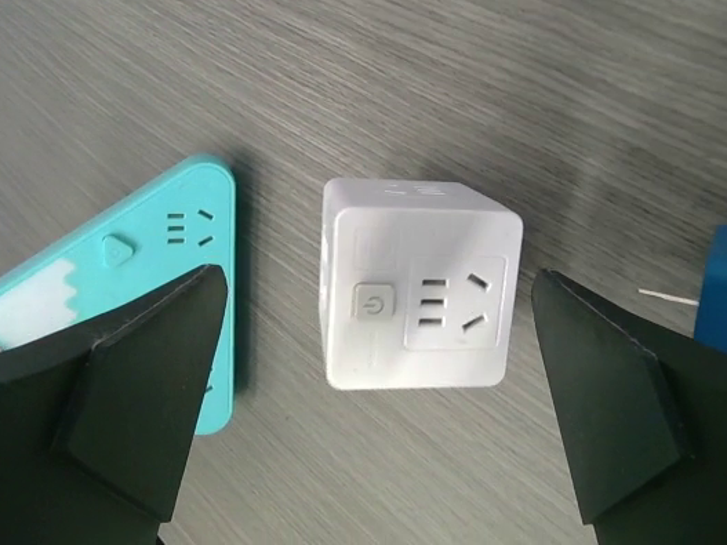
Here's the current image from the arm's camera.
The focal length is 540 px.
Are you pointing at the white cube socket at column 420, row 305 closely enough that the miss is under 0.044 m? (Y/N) Y.
